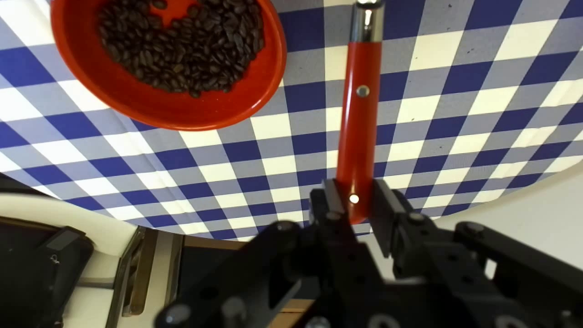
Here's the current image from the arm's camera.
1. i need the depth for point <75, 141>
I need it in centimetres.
39.4
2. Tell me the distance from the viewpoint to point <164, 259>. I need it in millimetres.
1185
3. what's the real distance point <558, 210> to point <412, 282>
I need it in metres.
0.668
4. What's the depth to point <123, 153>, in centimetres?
42.1
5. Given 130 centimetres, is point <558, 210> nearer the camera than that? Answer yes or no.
yes
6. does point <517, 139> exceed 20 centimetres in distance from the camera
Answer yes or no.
yes
